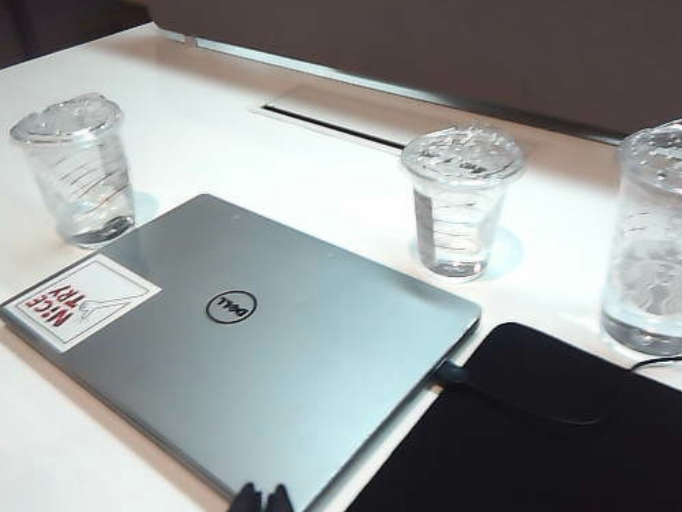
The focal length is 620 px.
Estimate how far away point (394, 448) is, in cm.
39.6
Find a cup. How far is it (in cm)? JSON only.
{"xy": [70, 142], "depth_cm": 53.2}
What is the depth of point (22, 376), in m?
0.469
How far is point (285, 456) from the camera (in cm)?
37.6
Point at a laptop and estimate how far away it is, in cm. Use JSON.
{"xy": [255, 346], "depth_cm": 45.3}
